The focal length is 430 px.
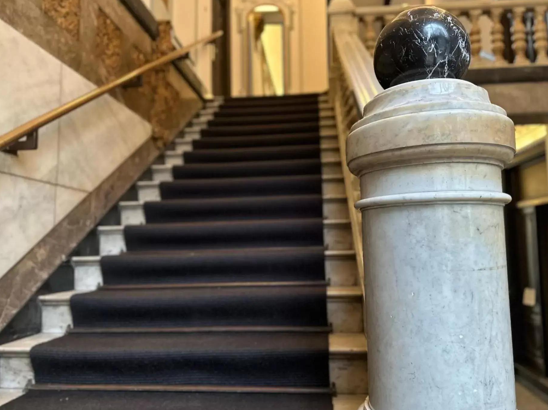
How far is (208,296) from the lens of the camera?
1857 mm

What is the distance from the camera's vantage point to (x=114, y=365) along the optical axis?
1.61 m

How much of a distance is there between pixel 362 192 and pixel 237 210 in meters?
1.71

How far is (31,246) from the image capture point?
1.94m

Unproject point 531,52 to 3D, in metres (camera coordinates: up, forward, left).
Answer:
(1.30, 3.58, -2.20)

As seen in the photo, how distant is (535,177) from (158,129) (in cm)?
379

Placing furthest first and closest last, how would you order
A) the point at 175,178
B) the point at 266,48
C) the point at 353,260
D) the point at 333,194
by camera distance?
the point at 266,48
the point at 175,178
the point at 333,194
the point at 353,260

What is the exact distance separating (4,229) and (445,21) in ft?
5.81

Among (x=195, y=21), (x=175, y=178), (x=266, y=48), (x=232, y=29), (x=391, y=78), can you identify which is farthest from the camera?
(x=266, y=48)

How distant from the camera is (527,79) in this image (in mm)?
2980

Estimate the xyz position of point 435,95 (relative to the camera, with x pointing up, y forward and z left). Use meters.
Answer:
(0.21, 0.82, -0.31)

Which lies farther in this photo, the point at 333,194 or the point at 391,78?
the point at 333,194

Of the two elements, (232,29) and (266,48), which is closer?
(232,29)

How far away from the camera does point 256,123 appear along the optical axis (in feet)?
13.4

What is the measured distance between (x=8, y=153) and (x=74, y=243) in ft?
2.07

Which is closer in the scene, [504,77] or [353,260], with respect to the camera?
[353,260]

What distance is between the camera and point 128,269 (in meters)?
2.18

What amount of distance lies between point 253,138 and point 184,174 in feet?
2.35

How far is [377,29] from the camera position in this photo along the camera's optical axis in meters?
3.45

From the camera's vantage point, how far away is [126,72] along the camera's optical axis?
293 centimetres

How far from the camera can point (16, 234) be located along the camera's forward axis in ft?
6.04

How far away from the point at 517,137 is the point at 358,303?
11.9ft

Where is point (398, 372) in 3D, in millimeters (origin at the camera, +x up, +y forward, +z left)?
(-319, 820, -238)
